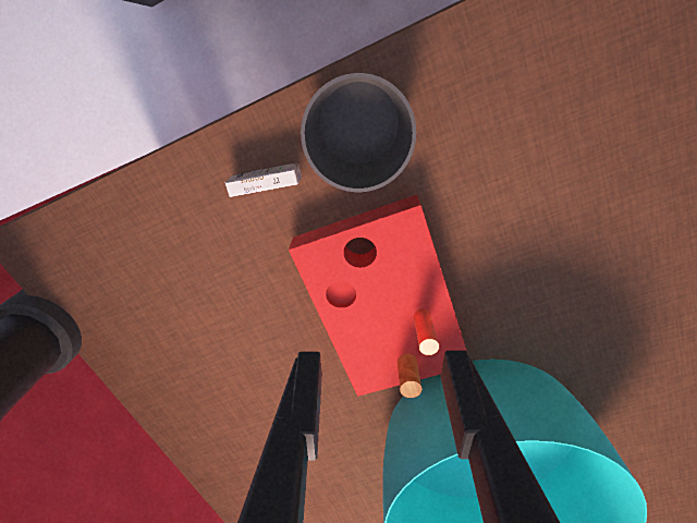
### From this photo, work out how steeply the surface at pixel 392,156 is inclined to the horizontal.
About 82°

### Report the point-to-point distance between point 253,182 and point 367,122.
About 10.8 centimetres

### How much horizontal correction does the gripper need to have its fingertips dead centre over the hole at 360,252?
About 7.0 centimetres

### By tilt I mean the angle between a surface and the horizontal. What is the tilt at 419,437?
About 88°

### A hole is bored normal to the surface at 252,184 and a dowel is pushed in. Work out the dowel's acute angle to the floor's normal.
About 1°

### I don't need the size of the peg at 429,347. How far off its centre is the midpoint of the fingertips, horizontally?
About 14.5 centimetres

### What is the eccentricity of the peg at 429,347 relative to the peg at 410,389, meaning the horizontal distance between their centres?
About 5.5 centimetres

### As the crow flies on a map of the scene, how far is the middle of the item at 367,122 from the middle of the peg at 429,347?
About 18.2 centimetres

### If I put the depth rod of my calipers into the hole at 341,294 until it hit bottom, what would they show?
About 0.8 centimetres

